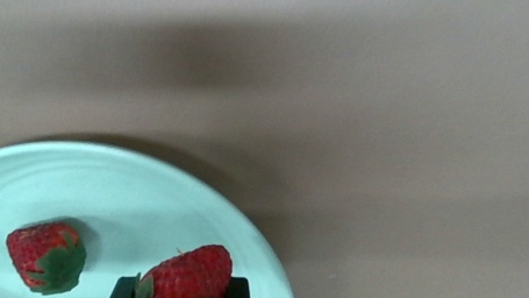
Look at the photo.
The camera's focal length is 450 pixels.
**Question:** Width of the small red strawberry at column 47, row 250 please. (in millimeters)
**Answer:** Just about 30 mm.

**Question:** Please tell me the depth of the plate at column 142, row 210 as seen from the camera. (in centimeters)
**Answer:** Depth: 21.3 cm.

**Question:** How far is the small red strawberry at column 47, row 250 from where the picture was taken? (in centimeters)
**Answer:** Around 19.6 cm.

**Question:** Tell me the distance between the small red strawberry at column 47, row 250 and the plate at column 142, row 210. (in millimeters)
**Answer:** Straight line: 45 mm.

